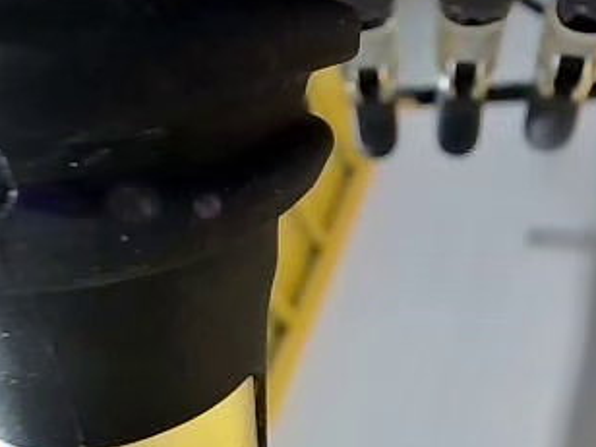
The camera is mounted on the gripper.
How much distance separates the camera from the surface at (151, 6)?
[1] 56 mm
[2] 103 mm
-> 1
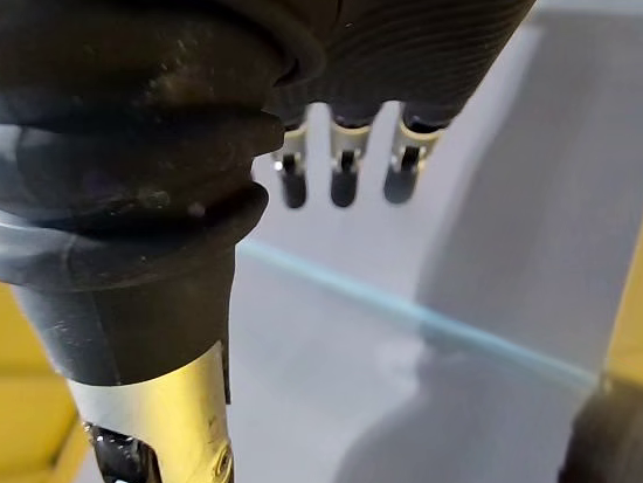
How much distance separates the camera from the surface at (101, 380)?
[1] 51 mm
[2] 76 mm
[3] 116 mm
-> 2
